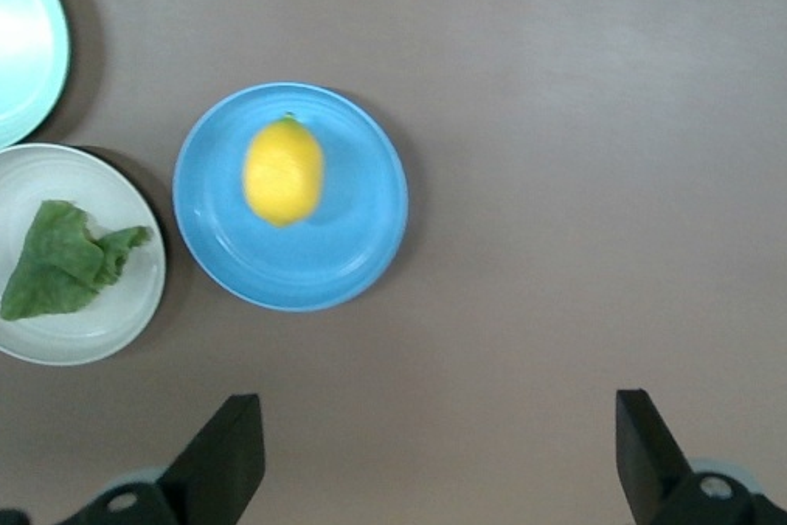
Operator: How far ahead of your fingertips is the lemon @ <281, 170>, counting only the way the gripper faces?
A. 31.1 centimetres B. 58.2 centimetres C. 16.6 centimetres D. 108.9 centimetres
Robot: A
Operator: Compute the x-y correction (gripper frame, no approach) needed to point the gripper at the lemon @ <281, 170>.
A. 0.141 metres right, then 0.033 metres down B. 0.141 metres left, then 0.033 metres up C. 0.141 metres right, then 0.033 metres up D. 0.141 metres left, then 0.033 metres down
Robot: B
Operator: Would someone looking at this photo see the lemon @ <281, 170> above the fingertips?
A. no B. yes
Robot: B
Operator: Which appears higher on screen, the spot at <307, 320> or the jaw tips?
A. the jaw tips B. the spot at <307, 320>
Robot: B
